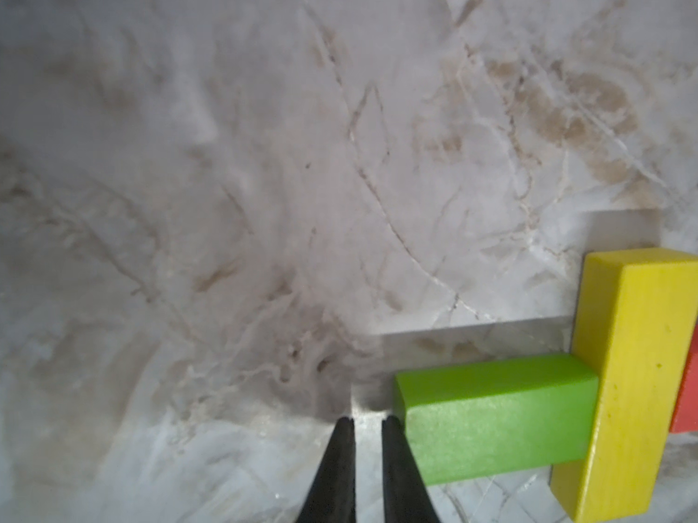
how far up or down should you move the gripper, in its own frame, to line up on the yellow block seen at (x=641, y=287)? 4 cm up
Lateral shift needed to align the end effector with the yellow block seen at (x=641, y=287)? 8 cm to the right
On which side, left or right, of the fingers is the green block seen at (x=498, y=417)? Right
